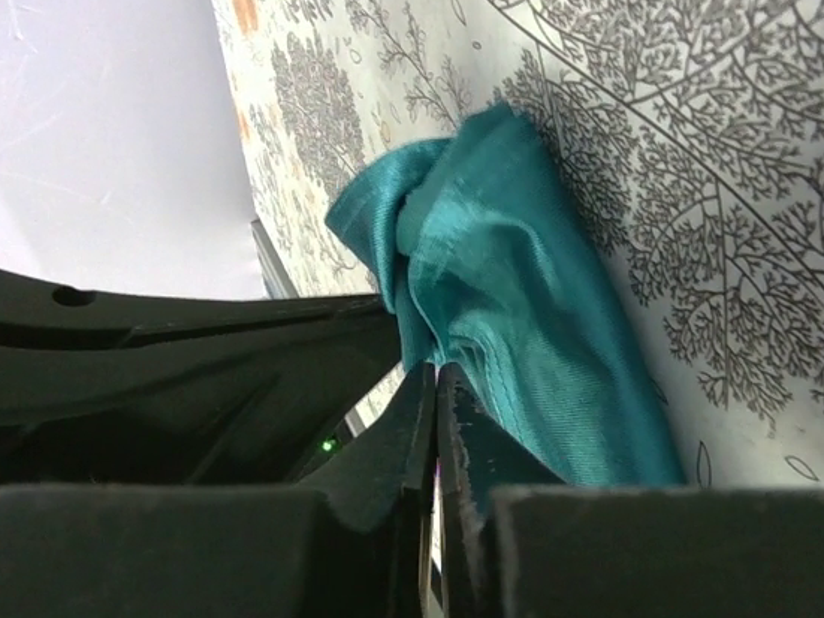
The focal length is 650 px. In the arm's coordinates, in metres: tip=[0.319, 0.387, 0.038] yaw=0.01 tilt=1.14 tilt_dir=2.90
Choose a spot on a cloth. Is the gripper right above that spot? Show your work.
Cloth: pixel (455, 217)
Spot straight below the gripper: (437, 372)
Gap right in the image ≈ -0.006 m, ignoring height (the point only appears right of the landing spot because of the viewpoint)
Gap up in the image ≈ 0.036 m
Image right, in the arm's axes = (cos(yaw), sin(yaw)) = (cos(0.01), sin(0.01)) = (1.000, 0.010)
Image up, in the arm's axes = (-sin(yaw), cos(yaw)) = (-0.010, 1.000)
Move = gap right × image right + gap up × image up = -0.006 × (1.000, 0.010) + 0.036 × (-0.010, 1.000) = (-0.006, 0.036) m
Target = tip + move = (0.319, 0.387) + (-0.006, 0.036) = (0.313, 0.423) m
Length of the move = √((-0.006)² + 0.036²) = 0.036 m
Lined up (within 0.02 m)? 0.036 ≥ 0.02, so no
